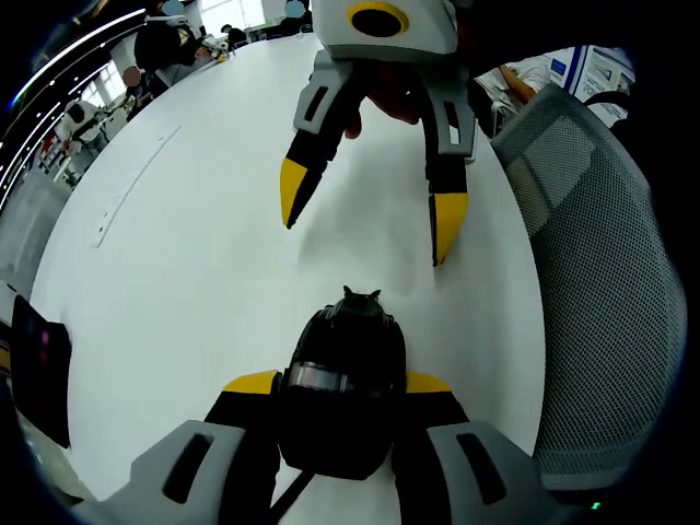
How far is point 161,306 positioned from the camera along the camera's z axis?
0.167 meters

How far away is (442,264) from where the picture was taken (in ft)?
0.606

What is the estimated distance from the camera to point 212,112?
343 millimetres

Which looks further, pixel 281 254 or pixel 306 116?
pixel 281 254

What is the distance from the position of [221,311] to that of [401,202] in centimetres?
18.7

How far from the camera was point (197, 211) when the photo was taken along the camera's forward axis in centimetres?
21.5

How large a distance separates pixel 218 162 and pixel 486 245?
332mm

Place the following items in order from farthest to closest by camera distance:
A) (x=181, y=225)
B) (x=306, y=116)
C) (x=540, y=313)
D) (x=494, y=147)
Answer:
(x=494, y=147), (x=181, y=225), (x=540, y=313), (x=306, y=116)

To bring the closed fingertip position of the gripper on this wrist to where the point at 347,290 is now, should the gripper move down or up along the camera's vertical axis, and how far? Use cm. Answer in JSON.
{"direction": "up", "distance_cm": 4.1}

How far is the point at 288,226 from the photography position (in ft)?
0.545

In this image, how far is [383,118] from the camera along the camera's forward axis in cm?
28.0

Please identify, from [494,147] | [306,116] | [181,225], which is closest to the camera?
[306,116]

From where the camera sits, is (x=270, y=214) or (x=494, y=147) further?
(x=494, y=147)

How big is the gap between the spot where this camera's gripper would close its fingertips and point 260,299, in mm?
96

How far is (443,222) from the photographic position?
0.131 m

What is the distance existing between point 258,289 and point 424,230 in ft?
0.493

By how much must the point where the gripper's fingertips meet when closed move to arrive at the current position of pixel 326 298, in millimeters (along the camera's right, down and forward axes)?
(-18, -36, 56)

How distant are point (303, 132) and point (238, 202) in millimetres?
119

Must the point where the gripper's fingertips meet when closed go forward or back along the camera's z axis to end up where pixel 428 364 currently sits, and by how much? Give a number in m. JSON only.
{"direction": "forward", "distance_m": 0.035}

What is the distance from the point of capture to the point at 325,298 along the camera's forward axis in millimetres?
172

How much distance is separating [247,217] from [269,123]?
0.624 ft

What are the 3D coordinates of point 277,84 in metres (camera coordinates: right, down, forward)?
(-0.150, -0.401, 0.376)

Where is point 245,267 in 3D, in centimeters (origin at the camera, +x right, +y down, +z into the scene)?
(-8.5, 0.0, 18.4)

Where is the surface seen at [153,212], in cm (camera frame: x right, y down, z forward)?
(-25.5, -7.2, 22.3)

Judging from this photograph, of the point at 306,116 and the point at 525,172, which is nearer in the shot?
the point at 306,116

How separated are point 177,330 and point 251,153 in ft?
0.737

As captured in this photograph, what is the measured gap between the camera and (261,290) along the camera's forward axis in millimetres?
175
